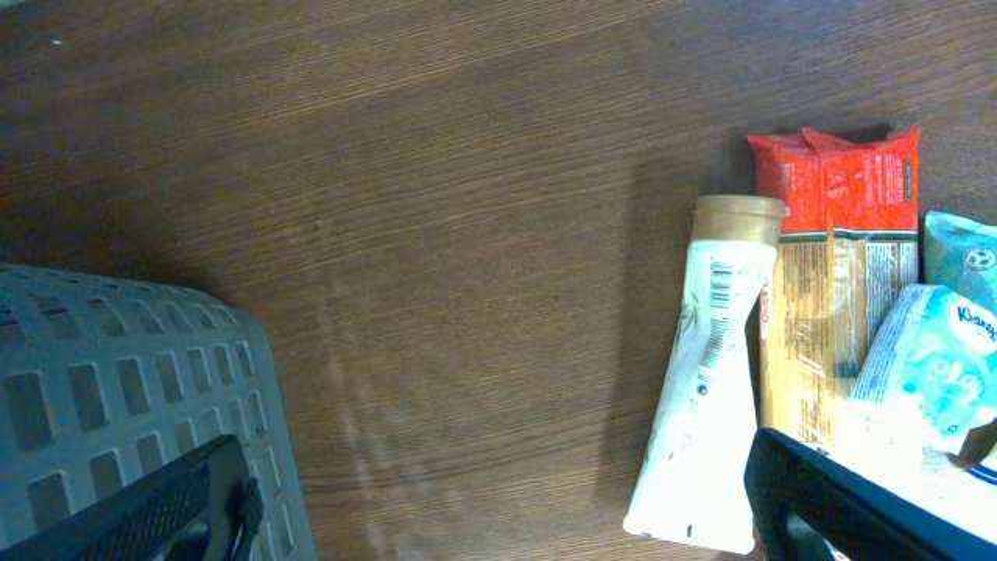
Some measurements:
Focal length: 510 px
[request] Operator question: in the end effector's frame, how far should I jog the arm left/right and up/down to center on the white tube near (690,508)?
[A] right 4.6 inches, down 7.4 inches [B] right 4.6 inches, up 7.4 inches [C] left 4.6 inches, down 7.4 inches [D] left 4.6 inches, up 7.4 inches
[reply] A
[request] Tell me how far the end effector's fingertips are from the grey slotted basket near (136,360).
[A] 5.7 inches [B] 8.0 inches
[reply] B
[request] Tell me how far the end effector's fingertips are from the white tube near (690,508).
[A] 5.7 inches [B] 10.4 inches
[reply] B
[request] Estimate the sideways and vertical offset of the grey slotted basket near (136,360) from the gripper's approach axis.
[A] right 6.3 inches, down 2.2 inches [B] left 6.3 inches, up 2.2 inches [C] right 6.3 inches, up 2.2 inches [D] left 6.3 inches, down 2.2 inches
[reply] D
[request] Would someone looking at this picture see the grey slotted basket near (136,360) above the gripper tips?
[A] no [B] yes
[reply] B
